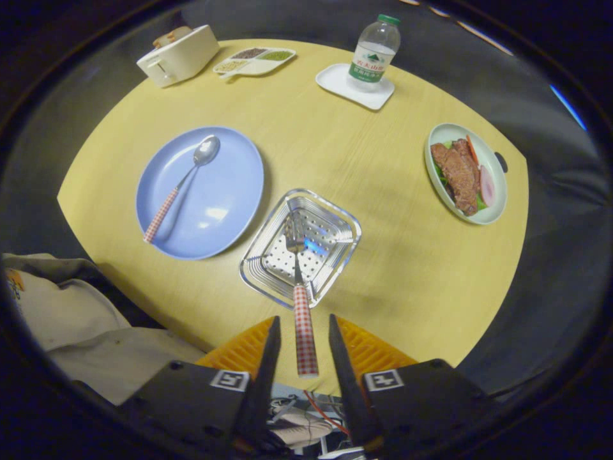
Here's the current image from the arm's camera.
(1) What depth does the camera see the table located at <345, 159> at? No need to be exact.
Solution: 28 centimetres from the camera.
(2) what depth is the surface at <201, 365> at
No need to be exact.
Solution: Roughly 7 centimetres.
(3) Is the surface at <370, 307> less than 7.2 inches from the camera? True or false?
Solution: False
